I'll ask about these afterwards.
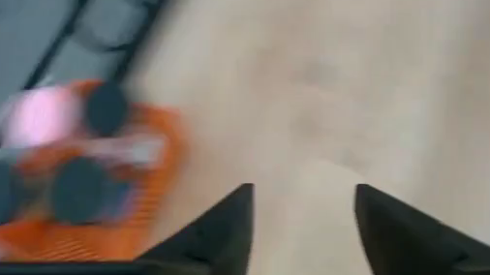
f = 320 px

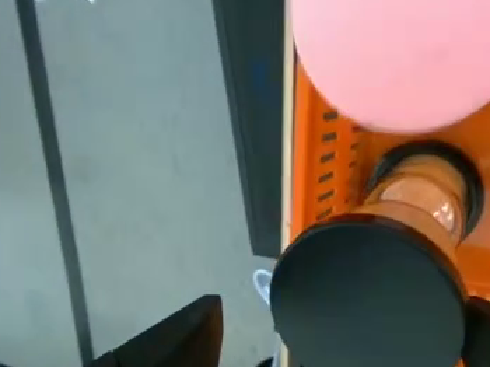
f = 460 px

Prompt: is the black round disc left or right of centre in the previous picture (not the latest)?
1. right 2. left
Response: 2

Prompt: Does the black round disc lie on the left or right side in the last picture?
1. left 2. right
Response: 2

